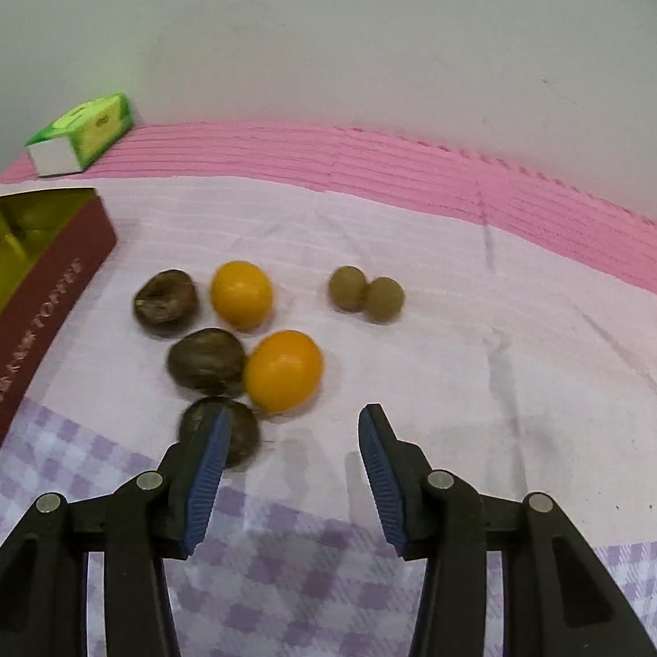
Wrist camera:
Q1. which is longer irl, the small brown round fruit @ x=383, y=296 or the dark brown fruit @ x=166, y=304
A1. dark brown fruit

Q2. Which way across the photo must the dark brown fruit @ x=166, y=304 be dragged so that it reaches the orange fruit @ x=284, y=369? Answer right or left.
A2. right

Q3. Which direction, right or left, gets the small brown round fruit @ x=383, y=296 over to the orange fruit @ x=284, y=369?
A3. left

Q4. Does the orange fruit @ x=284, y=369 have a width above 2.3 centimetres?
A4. Yes.

